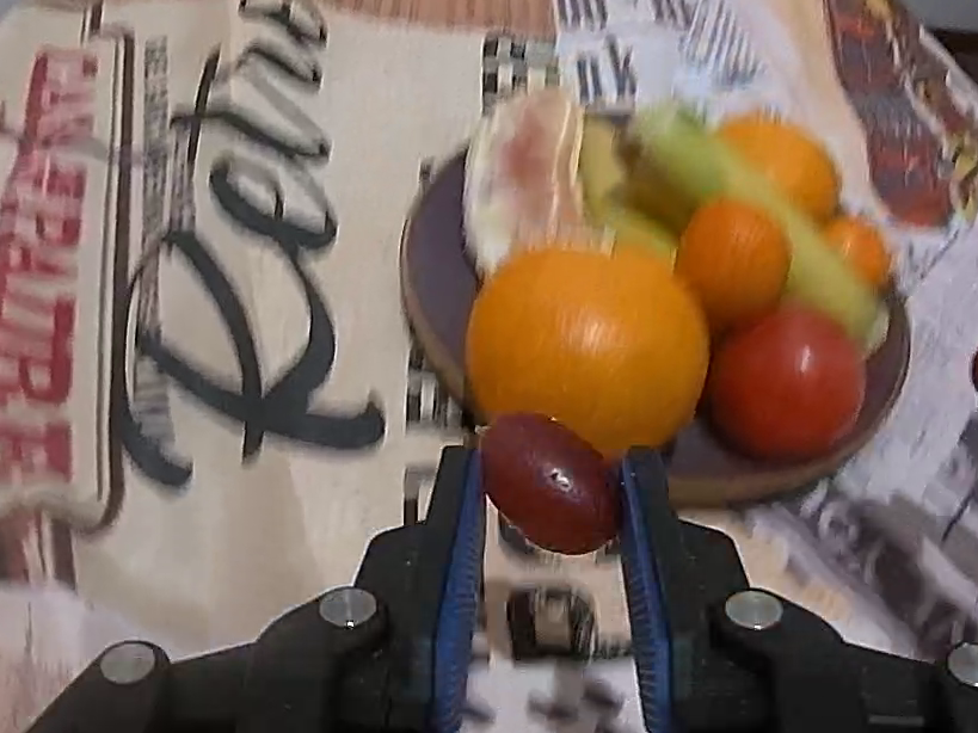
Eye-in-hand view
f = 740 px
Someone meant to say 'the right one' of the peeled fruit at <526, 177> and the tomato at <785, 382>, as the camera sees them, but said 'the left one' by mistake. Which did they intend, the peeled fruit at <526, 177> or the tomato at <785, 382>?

the tomato

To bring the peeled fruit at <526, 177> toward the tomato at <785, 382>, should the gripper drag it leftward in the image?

no

